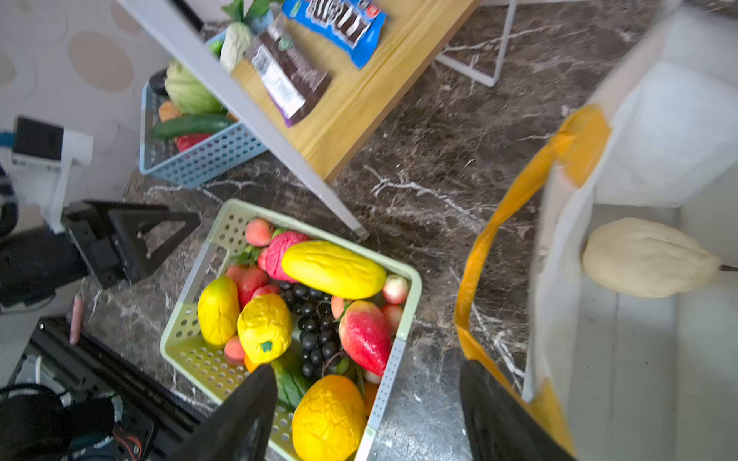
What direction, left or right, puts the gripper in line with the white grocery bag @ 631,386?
Horizontally, the white grocery bag @ 631,386 is offset from the gripper to the right.
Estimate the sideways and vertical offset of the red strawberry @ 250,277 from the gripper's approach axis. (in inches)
The in-plane displacement from the gripper axis to the red strawberry @ 250,277 amounts to 6.5 inches to the left and 5.4 inches down.
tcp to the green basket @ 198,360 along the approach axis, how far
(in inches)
For the fingertips to be even with the green basket @ 198,360, the arm must advance 6.6 inches.
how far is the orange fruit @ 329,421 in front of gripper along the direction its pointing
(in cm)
The forward offset of the orange fruit @ 329,421 from the gripper's fingertips along the approach axis is 7.4 centimeters.
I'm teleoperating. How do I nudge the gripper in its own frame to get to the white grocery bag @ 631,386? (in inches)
Measured from the fingertips in the gripper's frame, the white grocery bag @ 631,386 lies 10.3 inches to the right, 6.2 inches down and 3.8 inches forward.
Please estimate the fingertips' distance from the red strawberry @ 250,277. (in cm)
The Euclidean distance from the gripper fingertips to the red strawberry @ 250,277 is 32.1 centimeters.
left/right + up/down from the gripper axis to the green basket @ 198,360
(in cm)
Aligning the claw with the green basket @ 198,360 in the tool frame takes 22.0 centimeters to the left and 20.9 centimeters down.
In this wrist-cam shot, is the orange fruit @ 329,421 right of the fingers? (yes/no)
No
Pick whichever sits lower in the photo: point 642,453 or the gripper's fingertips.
Point 642,453 is lower in the photo.
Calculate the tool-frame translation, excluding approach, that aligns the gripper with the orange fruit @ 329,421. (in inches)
Aligning the claw with the orange fruit @ 329,421 in the gripper frame takes 1.3 inches to the left and 6.5 inches down.
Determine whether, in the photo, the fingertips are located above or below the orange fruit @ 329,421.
In the photo, the fingertips are above the orange fruit @ 329,421.
